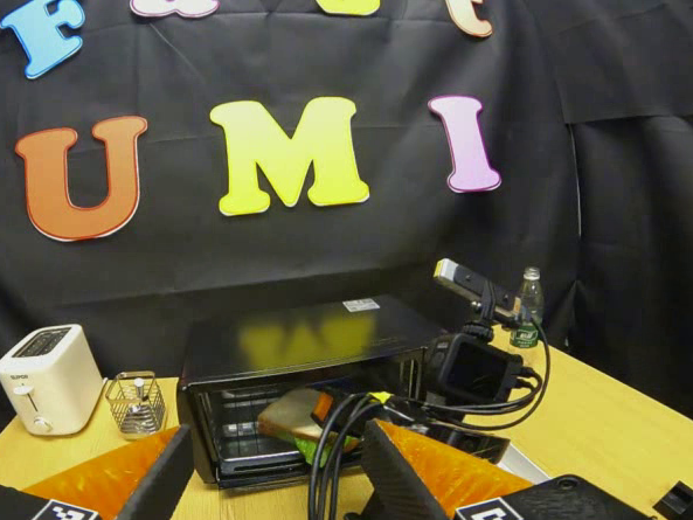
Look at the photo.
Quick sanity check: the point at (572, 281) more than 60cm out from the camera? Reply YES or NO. YES
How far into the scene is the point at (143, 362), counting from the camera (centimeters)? 66.9cm
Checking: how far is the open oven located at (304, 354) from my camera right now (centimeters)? 37.6cm
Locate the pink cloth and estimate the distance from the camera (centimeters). not visible
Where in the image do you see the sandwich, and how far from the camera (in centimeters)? (298, 416), 40.0cm
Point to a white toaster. (49, 379)
